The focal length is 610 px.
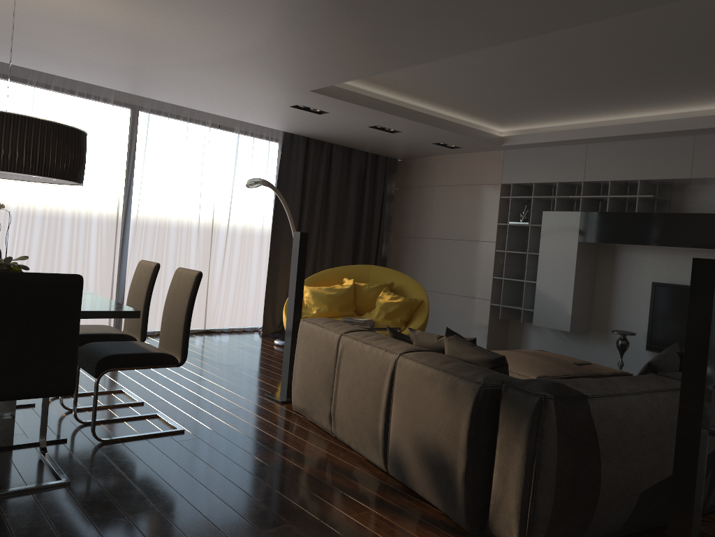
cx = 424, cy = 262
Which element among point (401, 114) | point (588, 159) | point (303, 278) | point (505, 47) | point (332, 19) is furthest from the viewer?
point (588, 159)

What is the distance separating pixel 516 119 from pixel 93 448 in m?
4.94

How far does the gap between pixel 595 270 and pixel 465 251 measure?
1.67 meters

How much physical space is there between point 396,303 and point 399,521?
368 cm

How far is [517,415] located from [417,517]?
74 cm

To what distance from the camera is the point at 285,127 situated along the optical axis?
7128 mm

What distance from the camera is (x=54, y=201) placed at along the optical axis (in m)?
6.05

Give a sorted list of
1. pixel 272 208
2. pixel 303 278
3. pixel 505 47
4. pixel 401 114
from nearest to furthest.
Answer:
pixel 505 47 → pixel 303 278 → pixel 401 114 → pixel 272 208

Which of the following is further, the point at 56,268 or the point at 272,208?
the point at 272,208

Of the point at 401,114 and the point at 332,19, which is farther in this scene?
the point at 401,114

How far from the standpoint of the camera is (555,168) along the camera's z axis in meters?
6.78

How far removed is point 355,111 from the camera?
595cm

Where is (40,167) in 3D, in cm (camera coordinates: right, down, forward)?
(-202, -50, 322)

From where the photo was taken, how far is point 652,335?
6119mm

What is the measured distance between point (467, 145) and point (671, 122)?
240cm

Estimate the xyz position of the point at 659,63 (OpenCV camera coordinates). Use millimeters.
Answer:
(1679, -1418, 4395)

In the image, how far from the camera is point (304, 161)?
7881 mm

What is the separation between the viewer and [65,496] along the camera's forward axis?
8.80 feet

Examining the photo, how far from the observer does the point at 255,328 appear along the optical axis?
7.91 meters

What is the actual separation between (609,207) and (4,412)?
5.30 metres

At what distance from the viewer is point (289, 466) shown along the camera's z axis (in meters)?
3.27

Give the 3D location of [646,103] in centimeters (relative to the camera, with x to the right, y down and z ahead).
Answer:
(197, -141, 544)

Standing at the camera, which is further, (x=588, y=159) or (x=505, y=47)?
(x=588, y=159)
